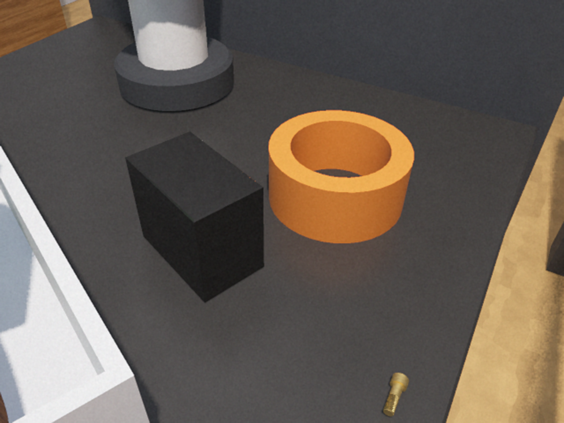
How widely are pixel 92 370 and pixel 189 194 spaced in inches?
4.47

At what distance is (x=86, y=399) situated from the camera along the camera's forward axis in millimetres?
194

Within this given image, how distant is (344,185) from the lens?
341 mm

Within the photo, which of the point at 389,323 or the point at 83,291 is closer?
the point at 83,291

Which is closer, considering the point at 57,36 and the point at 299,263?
the point at 299,263

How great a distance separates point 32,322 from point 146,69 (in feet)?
0.930

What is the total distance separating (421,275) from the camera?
0.345 meters

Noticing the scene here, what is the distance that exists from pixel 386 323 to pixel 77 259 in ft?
0.706

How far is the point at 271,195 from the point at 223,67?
0.188m

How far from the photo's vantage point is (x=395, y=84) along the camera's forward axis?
541mm

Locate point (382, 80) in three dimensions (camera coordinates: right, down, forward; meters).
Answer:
(0.110, -0.142, 0.546)

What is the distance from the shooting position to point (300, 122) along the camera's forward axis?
0.402 m

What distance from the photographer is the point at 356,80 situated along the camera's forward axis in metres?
0.562

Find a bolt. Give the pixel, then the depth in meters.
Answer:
[396, 392], 0.271 meters

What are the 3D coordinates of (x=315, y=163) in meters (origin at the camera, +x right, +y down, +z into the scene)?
(0.029, -0.041, 0.429)

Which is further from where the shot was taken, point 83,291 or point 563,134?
point 563,134

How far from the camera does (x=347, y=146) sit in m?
0.419

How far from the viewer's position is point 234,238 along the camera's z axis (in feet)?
1.013
